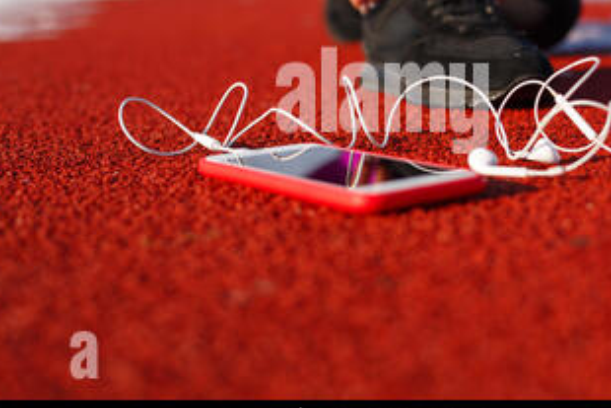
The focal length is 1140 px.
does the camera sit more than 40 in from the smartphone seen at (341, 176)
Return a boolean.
False

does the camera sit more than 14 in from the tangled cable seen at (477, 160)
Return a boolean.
True

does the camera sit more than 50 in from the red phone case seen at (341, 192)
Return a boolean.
False

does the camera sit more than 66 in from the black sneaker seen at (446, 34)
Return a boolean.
False

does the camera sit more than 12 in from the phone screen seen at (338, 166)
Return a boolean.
True

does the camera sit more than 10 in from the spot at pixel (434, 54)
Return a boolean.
True

